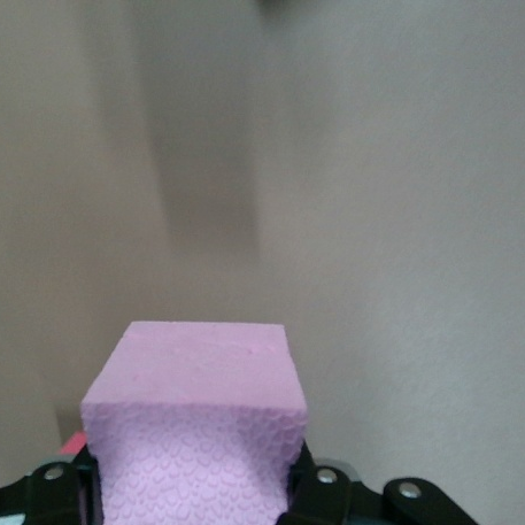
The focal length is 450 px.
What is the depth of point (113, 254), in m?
0.33
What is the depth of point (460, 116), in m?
0.25
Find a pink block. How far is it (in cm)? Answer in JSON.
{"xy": [194, 410], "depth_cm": 11.6}
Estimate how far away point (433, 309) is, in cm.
28.7
